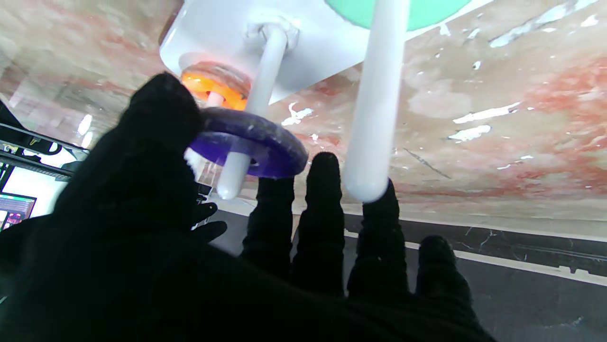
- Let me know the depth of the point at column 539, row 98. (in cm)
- 16.1 centimeters.
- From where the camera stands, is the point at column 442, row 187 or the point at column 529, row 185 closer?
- The point at column 529, row 185.
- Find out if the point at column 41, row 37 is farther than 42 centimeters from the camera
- No.
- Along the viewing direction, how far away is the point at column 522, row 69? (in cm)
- 14.2 centimeters.
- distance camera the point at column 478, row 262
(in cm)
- 44.4 centimeters.
